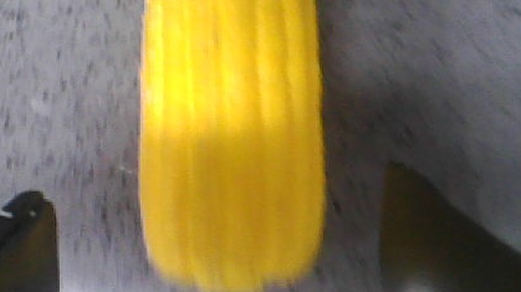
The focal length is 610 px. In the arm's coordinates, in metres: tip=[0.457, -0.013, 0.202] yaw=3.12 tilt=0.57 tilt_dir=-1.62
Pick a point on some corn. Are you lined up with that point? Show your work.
Corn: at (233, 175)
Going straight down, the gripper lands at: (223, 224)
Offset right in the image ~ 0.003 m
Offset up in the image ~ 0.012 m
Image right, in the arm's axes = (cos(yaw), sin(yaw)) = (cos(3.12), sin(3.12)) = (-1.000, 0.022)
Image up, in the arm's axes = (-sin(yaw), cos(yaw)) = (-0.022, -1.000)
Move = offset right * image right + offset up * image up = 0.003 * (-1.000, 0.022) + 0.012 * (-0.022, -1.000) = (-0.003, -0.012) m
Goal = tip + move = (0.457, -0.013) + (-0.003, -0.012) = (0.454, -0.025) m
Distance to move = sqrt((-0.003)**2 + (-0.012)**2) = 0.012 m
Lined up (within 0.02 m)? 0.012 < 0.02, so yes
